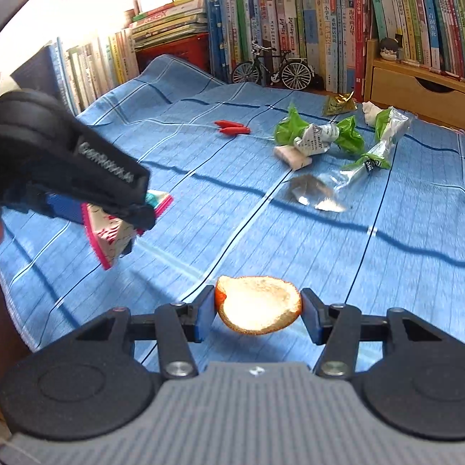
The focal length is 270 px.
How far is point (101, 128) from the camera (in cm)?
43.8
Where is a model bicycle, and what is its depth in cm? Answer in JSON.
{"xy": [273, 70], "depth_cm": 50.8}
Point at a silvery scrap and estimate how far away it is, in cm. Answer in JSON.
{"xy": [313, 191], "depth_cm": 26.0}
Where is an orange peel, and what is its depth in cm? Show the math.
Pixel: (259, 309)
Edges: (215, 305), (301, 305)
Span in pixels = 301 - 215 = 86 px
Physical span: about 4.0 cm
Distance from the camera = focal length * physical span / span in pixels = 270 * 4.0 / 86 = 12.6 cm
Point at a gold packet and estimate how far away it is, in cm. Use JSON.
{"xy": [339, 102], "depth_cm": 38.2}
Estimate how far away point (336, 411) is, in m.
0.042
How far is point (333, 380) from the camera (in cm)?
5.2
